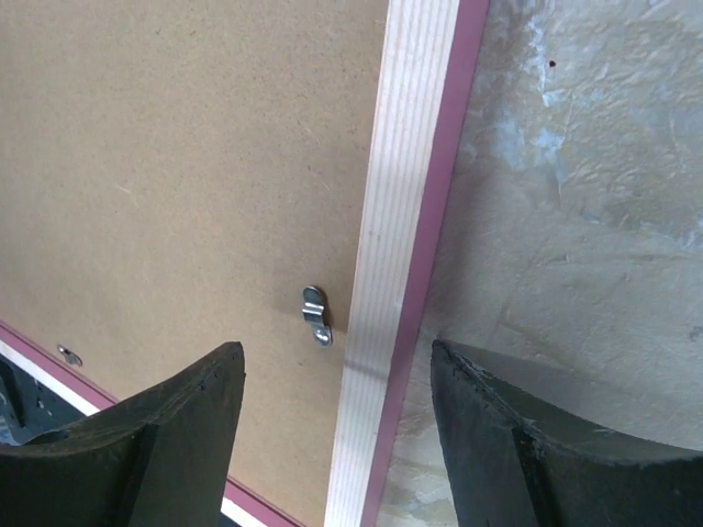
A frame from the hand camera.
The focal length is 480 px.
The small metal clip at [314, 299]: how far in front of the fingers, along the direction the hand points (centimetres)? approximately 2.1 centimetres
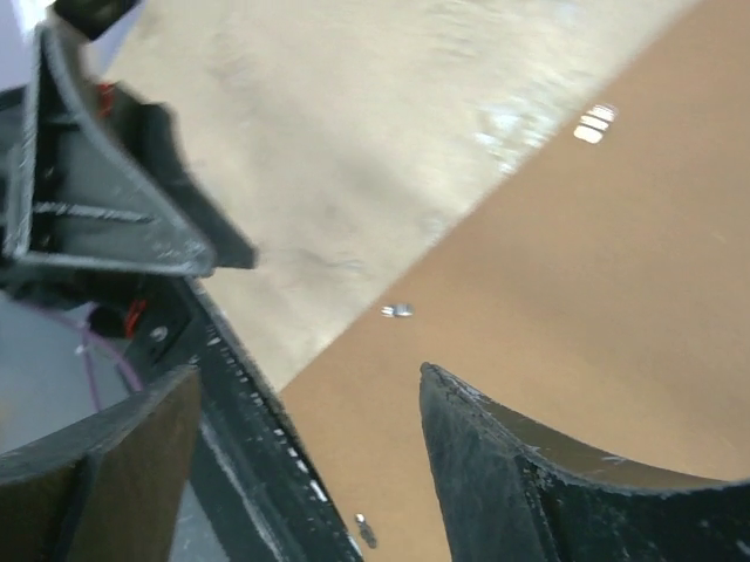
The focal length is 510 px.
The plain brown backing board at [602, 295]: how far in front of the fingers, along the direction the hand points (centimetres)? approximately 11.4 centimetres
